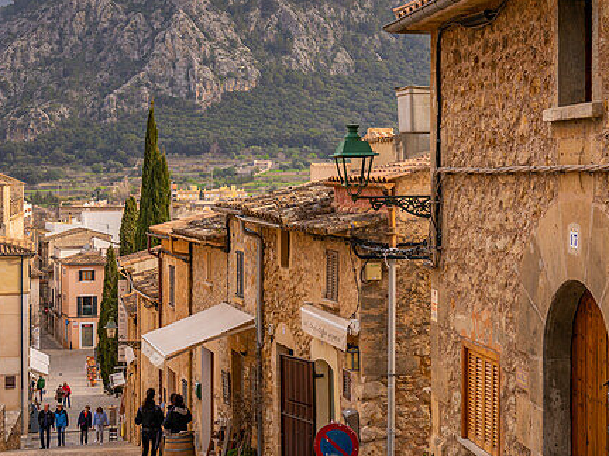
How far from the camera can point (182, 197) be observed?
8094cm

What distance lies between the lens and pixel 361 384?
1448cm

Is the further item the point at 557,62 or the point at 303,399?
the point at 303,399

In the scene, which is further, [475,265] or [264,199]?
[264,199]

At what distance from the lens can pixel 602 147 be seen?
26.1 feet

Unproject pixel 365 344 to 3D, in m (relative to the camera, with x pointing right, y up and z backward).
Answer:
(0.75, -1.42, -14.34)

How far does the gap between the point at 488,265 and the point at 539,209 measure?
132cm

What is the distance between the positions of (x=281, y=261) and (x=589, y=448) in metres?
9.79

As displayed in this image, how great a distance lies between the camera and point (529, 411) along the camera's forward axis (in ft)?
30.3

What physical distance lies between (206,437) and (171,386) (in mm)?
6521

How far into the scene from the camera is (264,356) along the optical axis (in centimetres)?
1923

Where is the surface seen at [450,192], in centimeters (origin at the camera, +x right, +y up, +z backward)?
(142, 35, -1141)

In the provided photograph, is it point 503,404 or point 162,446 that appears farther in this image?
point 162,446

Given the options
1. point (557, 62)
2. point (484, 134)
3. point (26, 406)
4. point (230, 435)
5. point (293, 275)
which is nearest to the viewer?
point (557, 62)

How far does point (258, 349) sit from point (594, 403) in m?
11.0

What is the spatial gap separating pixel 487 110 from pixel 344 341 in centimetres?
474

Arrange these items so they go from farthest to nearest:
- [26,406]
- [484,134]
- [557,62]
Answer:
[26,406] > [484,134] > [557,62]

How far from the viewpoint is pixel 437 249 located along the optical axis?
11672 mm

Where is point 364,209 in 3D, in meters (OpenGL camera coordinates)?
(0.77, 0.24, -15.08)

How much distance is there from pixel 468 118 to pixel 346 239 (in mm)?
3942

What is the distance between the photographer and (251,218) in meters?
18.4

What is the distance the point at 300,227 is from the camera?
1473cm

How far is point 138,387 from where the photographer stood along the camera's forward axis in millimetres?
37862
